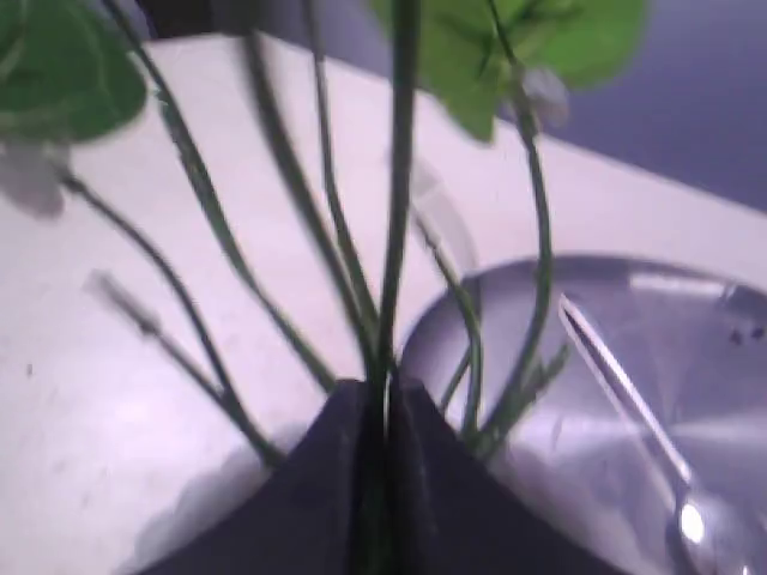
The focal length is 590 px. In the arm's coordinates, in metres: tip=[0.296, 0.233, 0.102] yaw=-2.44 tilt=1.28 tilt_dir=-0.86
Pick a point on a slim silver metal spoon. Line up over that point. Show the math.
Slim silver metal spoon: at (657, 431)
Spot straight below the gripper: below the picture
Gap right in the picture ≈ 0.130 m
Gap up in the picture ≈ 0.096 m
Picture right, in the arm's axes = (cos(yaw), sin(yaw)) = (cos(-2.44), sin(-2.44)) = (-0.764, -0.645)
Picture up, in the arm's axes = (-sin(yaw), cos(yaw)) = (0.645, -0.764)
Move = gap right × picture right + gap up × picture up = 0.130 × (-0.764, -0.645) + 0.096 × (0.645, -0.764) = (-0.037, -0.157) m
Target = tip + move = (0.296, 0.233) + (-0.037, -0.157) = (0.259, 0.076) m
Length of the move = √((-0.037)² + (-0.157)²) = 0.161 m
Lined up already (within 0.02 m)? 0.161 ≥ 0.02, so no
